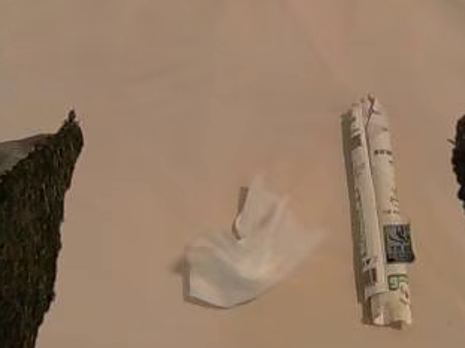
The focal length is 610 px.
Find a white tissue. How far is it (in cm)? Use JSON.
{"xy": [235, 266], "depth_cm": 36.2}
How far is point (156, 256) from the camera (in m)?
0.37
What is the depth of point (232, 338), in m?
0.34
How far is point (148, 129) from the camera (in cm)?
42.3
